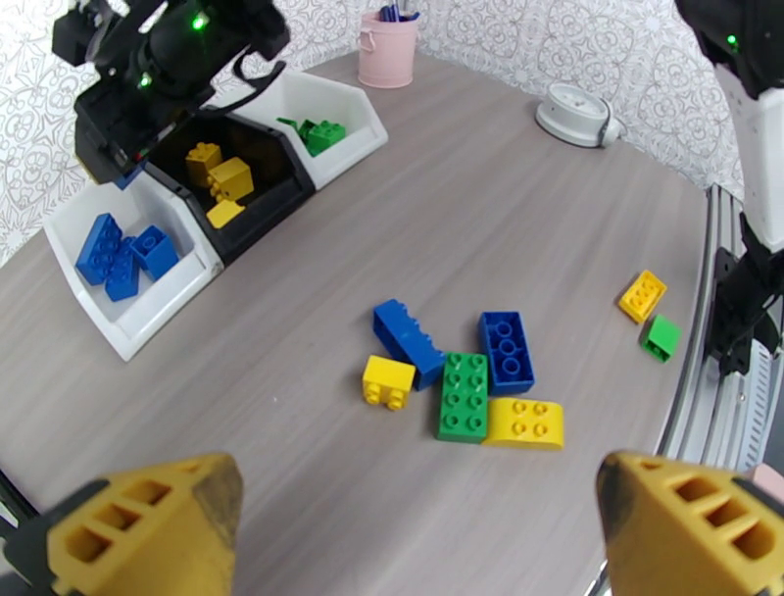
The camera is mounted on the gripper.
Project the fingertip-to-green brick at (x=464, y=392) vector onto the approach axis: how long is it? Answer: About 155 mm along the axis.
Please say distance from gripper finger tip until the blue brick at (x=96, y=257). Answer: Approximately 359 mm.
How far is the yellow brick at (x=518, y=422) laterally from where the fingertips are? Answer: It's 72 mm to the right.
Quick check: fingertips to the blue lego at (x=396, y=327), along the approach axis, how far? Answer: It's 189 mm.
